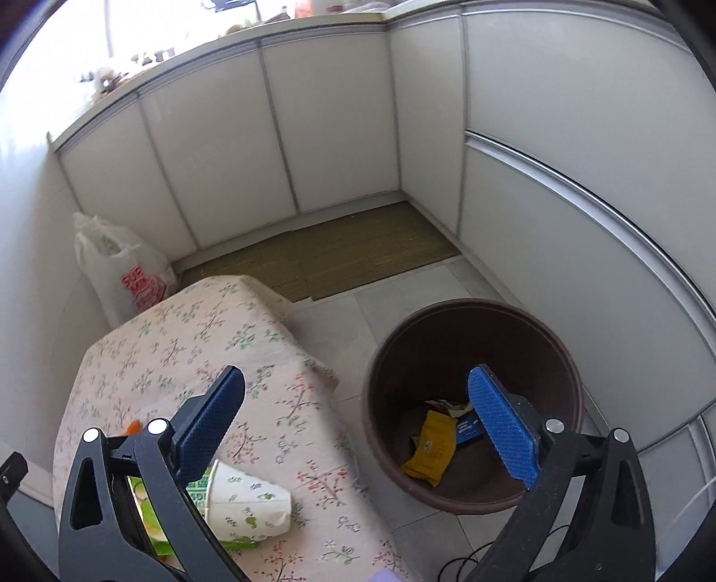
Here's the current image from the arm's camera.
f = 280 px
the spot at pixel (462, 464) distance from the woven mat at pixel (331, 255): 28.7 inches.
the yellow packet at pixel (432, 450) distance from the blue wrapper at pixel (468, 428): 3.0 inches.
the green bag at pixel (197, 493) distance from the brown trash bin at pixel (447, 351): 15.2 inches.
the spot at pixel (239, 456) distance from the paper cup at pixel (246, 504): 3.3 inches.
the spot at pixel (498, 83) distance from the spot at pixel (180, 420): 24.6 inches.
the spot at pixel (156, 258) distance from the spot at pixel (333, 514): 38.3 inches.
